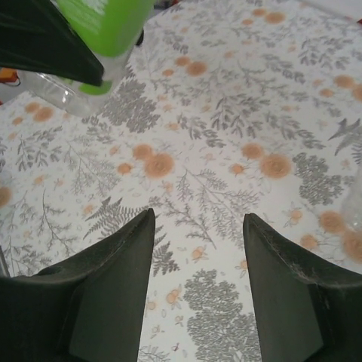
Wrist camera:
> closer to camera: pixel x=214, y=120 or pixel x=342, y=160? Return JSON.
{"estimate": "pixel x=342, y=160"}
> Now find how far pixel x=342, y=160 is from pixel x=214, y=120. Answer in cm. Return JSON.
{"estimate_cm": 20.1}
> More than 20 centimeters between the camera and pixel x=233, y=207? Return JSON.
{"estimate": true}
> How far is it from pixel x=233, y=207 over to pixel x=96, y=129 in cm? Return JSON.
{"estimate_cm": 28.6}
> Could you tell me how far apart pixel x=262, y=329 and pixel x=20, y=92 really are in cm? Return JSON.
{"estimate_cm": 76.6}
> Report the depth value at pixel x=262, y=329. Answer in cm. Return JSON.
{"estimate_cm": 10.1}
